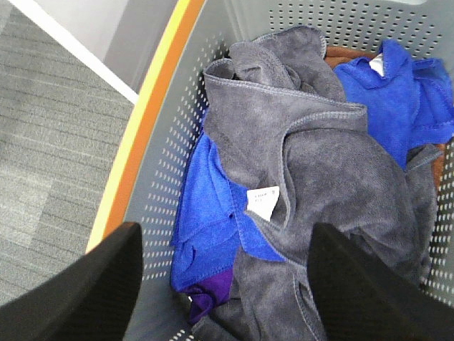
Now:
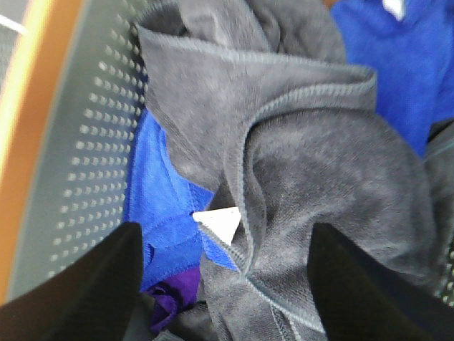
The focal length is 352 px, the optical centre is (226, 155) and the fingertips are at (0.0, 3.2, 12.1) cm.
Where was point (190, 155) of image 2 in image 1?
[238, 161]
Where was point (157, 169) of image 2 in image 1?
[204, 182]
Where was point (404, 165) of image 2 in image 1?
[389, 168]
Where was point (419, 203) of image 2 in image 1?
[402, 196]
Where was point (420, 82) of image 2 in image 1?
[399, 120]
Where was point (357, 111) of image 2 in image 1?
[355, 131]
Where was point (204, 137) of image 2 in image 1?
[250, 146]
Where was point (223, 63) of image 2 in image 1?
[266, 95]
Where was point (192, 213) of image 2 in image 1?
[232, 214]
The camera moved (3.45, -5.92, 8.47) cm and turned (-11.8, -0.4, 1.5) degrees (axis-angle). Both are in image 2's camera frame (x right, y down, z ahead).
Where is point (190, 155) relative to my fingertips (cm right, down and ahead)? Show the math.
In image 1: (238, 161)
Lens distortion: small
With the camera's turn undone = (238, 161) rotated by (11.8, 0.4, -1.5) degrees = (240, 87)
Disparity in y = 87 - 155 = -68 px
Pixels from centre = 87 - 155 = -68 px
Depth = (focal length * move down - pixels from centre * move ahead) / disparity = (352 * (-5.92) - (-68) * 8.47) / (-68) = (-2083.84 - (-575.96)) / (-68) = -1507.88 / (-68) = 22.2 cm
Right of the camera = (x - centre x) * depth / focal length = (190 - 226) * 22.2 / 352 = -2.3 cm
Down from the camera = (y - centre y) * depth / focal length = (155 - 155) * 22.2 / 352 = 0.0 cm
Offset = (right, down, depth) - fingertips = (-2.3, 0.0, 22.2) - (0.0, 3.2, 12.1) = (-2.3, -3.2, 10.1) cm
Is that point where the fingertips would close? no
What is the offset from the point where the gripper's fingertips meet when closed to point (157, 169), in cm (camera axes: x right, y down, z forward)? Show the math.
In image 1: (204, 182)
Lens distortion: small
With the camera's turn undone = (204, 182) rotated by (11.8, 0.4, -1.5) degrees = (206, 110)
Disparity in y = 110 - 169 = -59 px
Pixels from centre = 110 - 155 = -45 px
Depth = (focal length * move down - pixels from centre * move ahead) / disparity = (352 * (-5.92) - (-45) * 8.47) / (-59) = (-2083.84 - (-381.15)) / (-59) = -1702.69 / (-59) = 28.9 cm
Right of the camera = (x - centre x) * depth / focal length = (157 - 226) * 28.9 / 352 = -5.7 cm
Down from the camera = (y - centre y) * depth / focal length = (169 - 155) * 28.9 / 352 = 1.1 cm
Offset = (right, down, depth) - fingertips = (-5.7, 1.1, 28.9) - (0.0, 3.2, 12.1) = (-5.7, -2.1, 16.8) cm
Is that point where the fingertips would close? no
